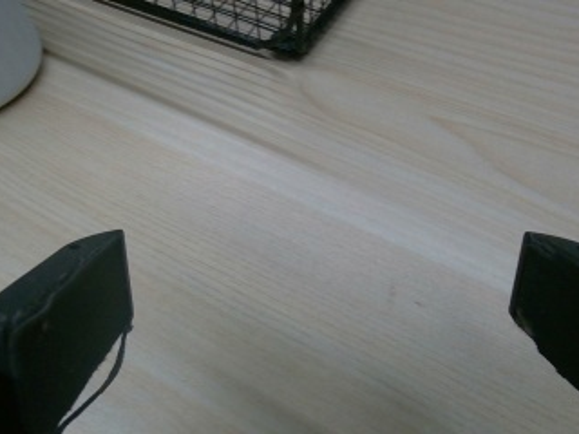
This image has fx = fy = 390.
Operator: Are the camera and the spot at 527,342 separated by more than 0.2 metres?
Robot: No
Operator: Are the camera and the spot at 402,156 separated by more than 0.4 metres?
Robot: No
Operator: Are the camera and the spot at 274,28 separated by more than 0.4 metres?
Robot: No
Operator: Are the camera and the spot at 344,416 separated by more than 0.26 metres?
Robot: No
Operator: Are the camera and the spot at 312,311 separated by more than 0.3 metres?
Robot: No
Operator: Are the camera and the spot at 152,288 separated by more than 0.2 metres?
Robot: No
